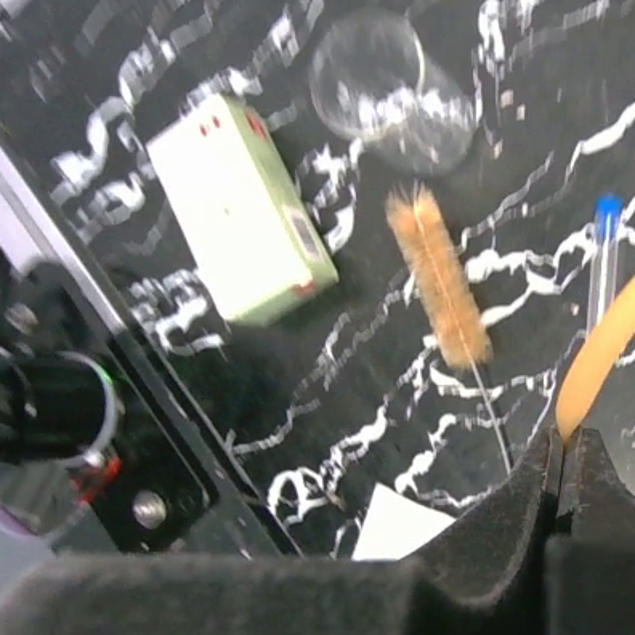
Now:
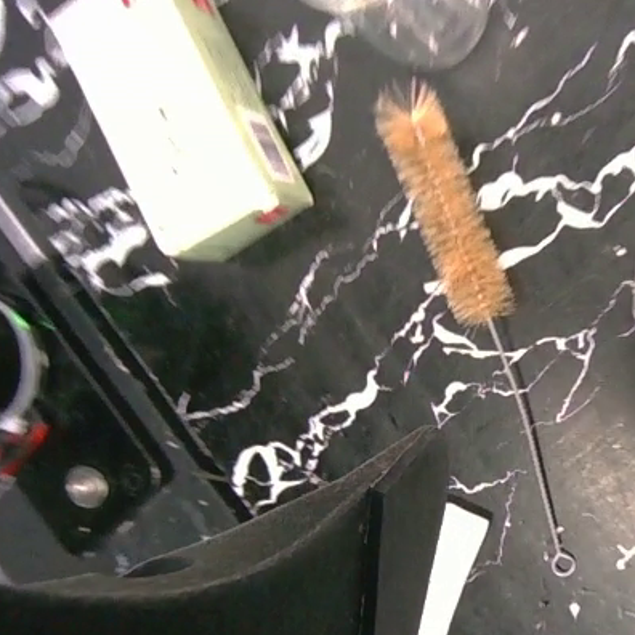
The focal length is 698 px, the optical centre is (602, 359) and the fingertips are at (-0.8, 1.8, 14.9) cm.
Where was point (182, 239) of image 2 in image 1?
[235, 307]
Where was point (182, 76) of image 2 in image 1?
[242, 185]
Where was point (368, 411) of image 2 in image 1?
[378, 442]
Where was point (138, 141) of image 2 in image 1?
[207, 233]
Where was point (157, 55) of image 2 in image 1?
[225, 170]
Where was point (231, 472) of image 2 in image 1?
[266, 494]
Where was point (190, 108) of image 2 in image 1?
[247, 207]
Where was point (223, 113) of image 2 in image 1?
[272, 211]
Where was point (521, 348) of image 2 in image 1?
[498, 386]
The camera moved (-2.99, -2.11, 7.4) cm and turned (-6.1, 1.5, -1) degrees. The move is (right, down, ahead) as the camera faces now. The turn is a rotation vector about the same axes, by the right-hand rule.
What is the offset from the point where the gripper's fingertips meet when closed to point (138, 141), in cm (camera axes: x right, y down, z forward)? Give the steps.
Match in image 1: (207, 233)
Lens distortion: small
Without the rotation = (207, 233) rotated by (6.1, -1.5, 1) degrees = (175, 144)
Disparity in x = 175 - 138 = 37 px
Pixels from centre = 175 - 602 = -427 px
Depth = (focal length * move right - pixels from centre * move ahead) / disparity = (698 * (-2.99) - (-427) * 7.4) / 37 = (-2087.02 - (-3159.8)) / 37 = 1072.78 / 37 = 29.0 cm
Right of the camera ≈ -19.6 cm
Down from the camera ≈ -9.2 cm
From the fingertips = (right, down, depth) - fingertips = (-19.6, -9.2, 29.0) - (-0.8, 1.8, 14.9) = (-18.8, -11.0, 14.1) cm
Is that point where the fingertips would close? no
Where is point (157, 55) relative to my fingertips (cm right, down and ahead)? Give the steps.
Match in image 1: (225, 170)
Lens distortion: small
Without the rotation = (225, 170) rotated by (6.1, -1.5, 1) degrees = (191, 77)
Disparity in x = 191 - 157 = 34 px
Pixels from centre = 191 - 602 = -411 px
Depth = (focal length * move right - pixels from centre * move ahead) / disparity = (698 * (-2.99) - (-411) * 7.4) / 34 = (-2087.02 - (-3041.4)) / 34 = 954.38 / 34 = 28.1 cm
Right of the camera ≈ -18.1 cm
Down from the camera ≈ -12.5 cm
From the fingertips = (right, down, depth) - fingertips = (-18.1, -12.5, 28.1) - (-0.8, 1.8, 14.9) = (-17.3, -14.3, 13.2) cm
Is that point where the fingertips would close? no
